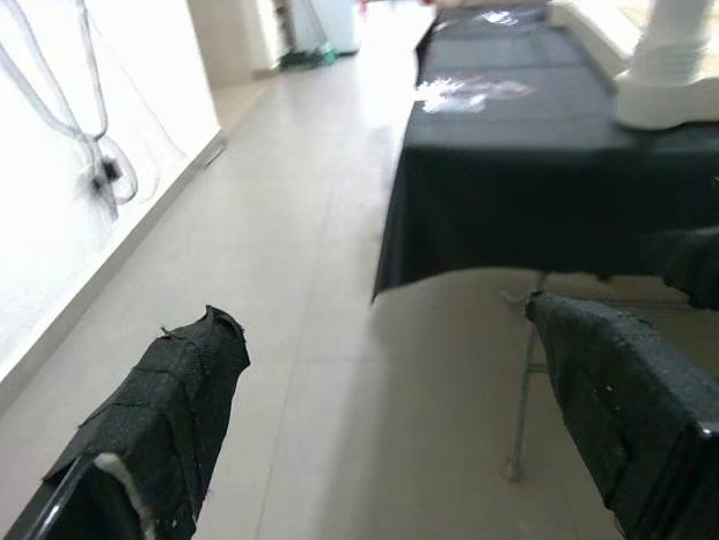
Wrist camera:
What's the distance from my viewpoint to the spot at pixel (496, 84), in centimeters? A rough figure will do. 53 cm
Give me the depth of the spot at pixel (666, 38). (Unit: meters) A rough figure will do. 0.38 m
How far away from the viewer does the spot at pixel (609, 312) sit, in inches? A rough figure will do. 3 in
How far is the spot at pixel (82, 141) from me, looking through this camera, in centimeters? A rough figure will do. 140 cm
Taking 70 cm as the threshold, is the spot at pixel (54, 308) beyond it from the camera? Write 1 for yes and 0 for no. 1
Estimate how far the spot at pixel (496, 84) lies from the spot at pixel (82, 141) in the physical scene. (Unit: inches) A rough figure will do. 52 in
